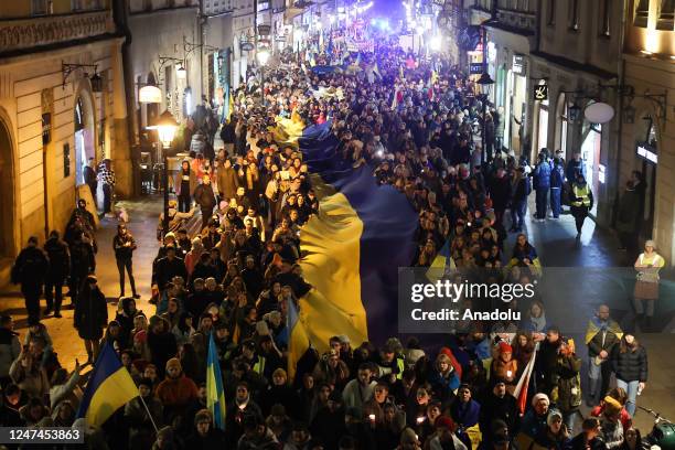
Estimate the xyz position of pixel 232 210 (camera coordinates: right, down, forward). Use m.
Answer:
(-1.84, -0.26, 20.47)

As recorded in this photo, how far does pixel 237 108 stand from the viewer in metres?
46.3

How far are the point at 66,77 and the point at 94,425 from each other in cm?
1675

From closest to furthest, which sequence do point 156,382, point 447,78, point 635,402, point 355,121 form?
point 156,382
point 635,402
point 355,121
point 447,78

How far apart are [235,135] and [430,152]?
928 cm

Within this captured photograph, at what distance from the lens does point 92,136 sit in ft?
98.7

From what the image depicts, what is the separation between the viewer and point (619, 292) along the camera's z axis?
21312mm

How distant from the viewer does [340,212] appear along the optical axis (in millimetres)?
22641

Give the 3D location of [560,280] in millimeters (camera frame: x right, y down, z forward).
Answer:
(4238, 1057, 22266)

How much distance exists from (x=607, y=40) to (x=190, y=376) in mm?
19777

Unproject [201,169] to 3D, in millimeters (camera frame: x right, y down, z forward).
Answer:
(-3181, -1301, 27406)

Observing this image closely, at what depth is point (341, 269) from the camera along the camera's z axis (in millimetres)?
18484

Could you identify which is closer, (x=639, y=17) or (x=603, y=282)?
(x=603, y=282)

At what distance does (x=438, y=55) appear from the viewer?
262ft

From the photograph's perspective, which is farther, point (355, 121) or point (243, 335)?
point (355, 121)

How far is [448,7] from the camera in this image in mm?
77562

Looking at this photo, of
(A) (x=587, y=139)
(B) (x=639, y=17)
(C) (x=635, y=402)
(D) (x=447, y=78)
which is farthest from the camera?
(D) (x=447, y=78)

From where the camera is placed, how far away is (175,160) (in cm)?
3262

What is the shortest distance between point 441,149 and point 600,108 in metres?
6.82

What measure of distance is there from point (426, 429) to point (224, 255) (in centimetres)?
852

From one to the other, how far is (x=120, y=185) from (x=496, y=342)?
20.1 metres

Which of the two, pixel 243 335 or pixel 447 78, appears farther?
pixel 447 78

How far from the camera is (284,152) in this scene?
29.0m
